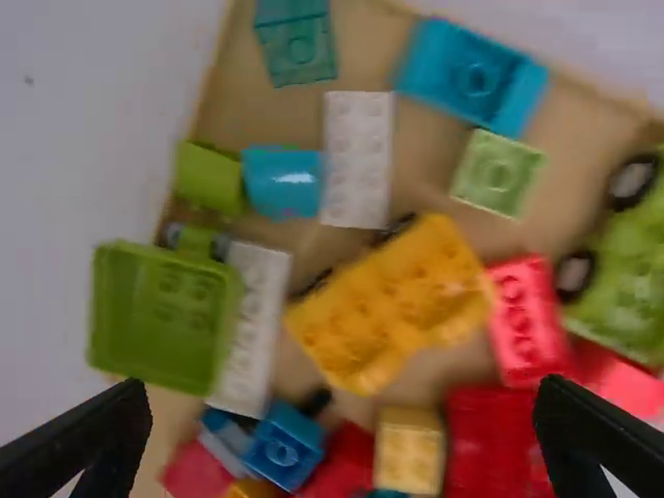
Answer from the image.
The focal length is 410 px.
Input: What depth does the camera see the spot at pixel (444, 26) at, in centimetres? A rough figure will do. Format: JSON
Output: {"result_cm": 18}
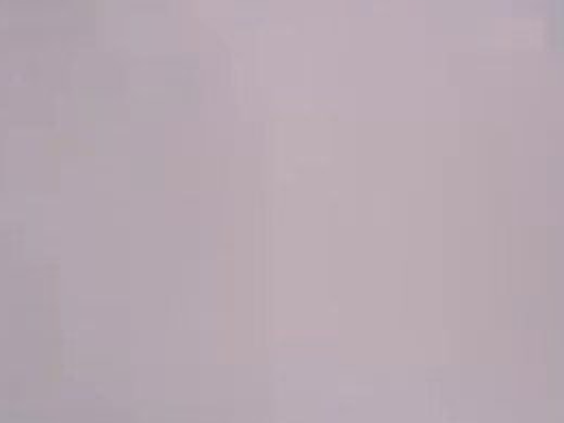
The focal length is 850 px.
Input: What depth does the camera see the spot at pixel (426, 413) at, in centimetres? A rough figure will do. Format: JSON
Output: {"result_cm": 28}
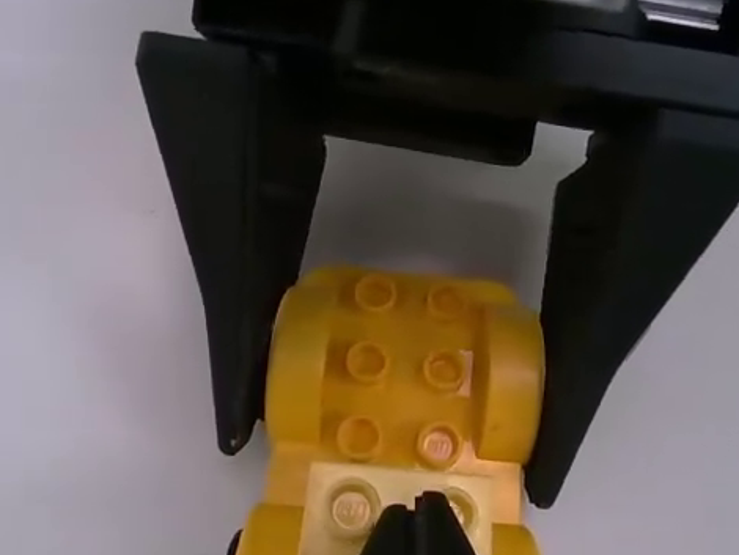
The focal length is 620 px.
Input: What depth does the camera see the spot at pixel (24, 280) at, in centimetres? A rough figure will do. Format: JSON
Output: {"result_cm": 16}
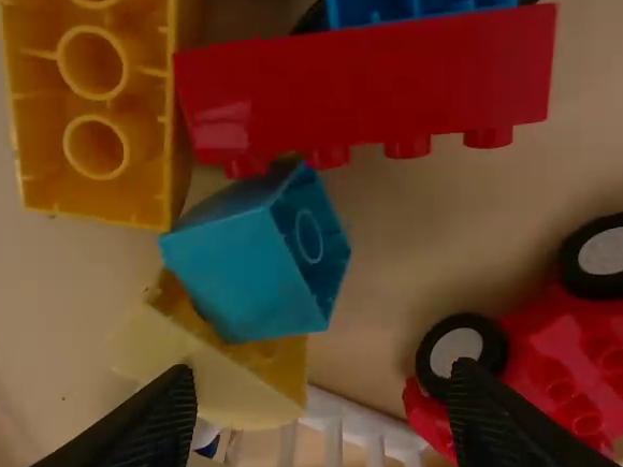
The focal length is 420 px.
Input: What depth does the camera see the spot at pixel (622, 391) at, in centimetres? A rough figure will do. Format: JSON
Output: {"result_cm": 11}
